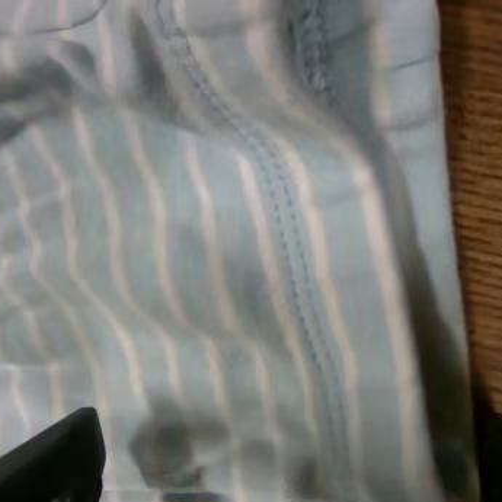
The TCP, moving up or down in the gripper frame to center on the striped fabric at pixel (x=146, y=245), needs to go 34 millimetres up.
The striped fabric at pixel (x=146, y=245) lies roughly 49 millimetres from the fingertips.
